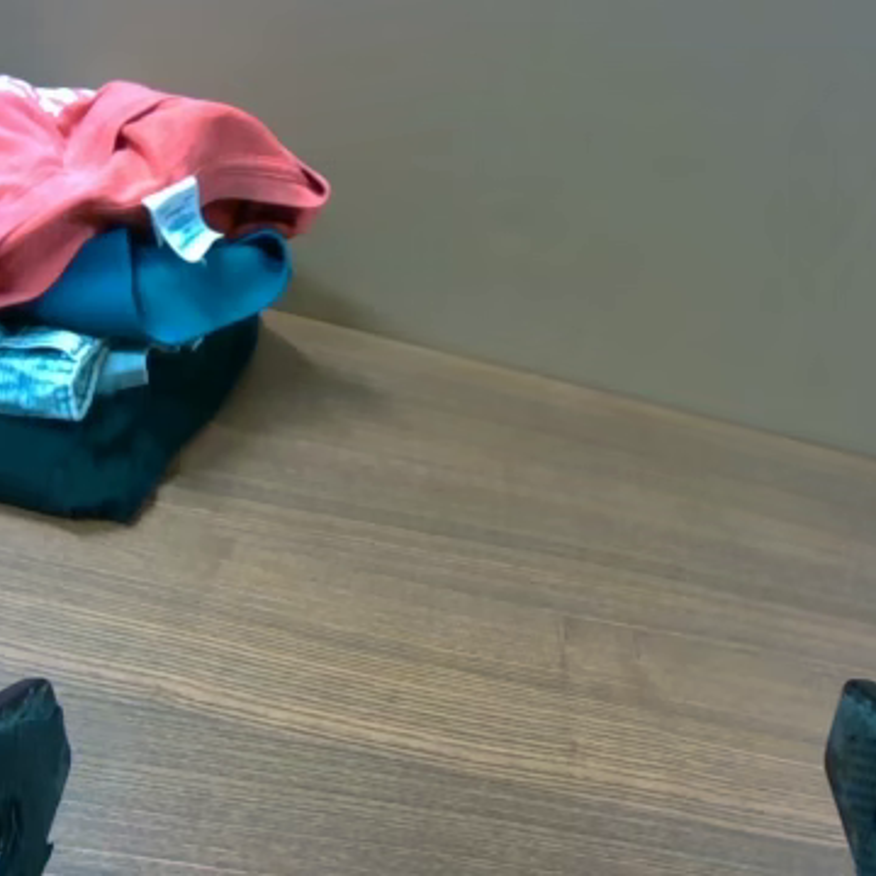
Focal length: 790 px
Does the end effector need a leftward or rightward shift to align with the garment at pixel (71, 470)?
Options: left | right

left

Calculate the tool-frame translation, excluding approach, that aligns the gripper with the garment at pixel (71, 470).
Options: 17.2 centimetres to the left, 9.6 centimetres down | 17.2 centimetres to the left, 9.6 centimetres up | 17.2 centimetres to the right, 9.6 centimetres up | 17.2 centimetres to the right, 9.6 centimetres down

17.2 centimetres to the left, 9.6 centimetres down

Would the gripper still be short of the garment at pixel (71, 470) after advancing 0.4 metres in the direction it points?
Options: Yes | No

No

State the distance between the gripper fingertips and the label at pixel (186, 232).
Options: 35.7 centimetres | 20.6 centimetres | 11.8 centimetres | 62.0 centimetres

35.7 centimetres

